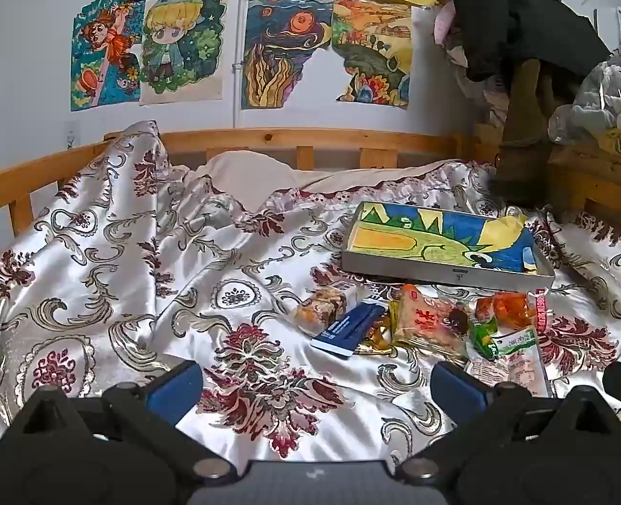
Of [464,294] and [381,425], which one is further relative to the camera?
[464,294]

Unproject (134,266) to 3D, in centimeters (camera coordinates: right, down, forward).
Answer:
(-22.3, 1.5, 41.3)

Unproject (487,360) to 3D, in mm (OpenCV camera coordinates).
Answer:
(194, 115, 343)

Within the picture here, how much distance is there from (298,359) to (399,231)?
0.43 meters

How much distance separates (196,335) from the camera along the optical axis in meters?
0.36

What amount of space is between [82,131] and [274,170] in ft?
2.15

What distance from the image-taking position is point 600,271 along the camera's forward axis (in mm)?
421

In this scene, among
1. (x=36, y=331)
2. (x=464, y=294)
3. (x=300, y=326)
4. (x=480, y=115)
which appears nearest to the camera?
(x=36, y=331)

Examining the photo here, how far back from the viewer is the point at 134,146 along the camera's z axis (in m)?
0.73

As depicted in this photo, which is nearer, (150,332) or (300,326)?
(150,332)

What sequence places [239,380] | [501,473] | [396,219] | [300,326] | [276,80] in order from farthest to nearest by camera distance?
[276,80] > [396,219] > [300,326] > [239,380] > [501,473]

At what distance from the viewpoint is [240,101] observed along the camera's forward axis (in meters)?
1.00

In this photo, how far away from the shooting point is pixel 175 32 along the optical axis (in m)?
0.88

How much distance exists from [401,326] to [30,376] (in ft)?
1.17

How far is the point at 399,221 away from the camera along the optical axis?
73.6 centimetres

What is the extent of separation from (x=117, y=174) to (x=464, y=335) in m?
0.69

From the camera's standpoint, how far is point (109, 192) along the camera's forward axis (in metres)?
0.57

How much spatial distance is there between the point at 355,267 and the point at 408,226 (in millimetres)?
223

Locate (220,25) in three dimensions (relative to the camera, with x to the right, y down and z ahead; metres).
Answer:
(-0.272, -0.689, 0.897)

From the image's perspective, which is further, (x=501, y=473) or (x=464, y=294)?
(x=464, y=294)

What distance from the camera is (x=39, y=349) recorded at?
0.693 feet

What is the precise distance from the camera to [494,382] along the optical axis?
310mm

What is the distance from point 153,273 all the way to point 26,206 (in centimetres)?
32.8
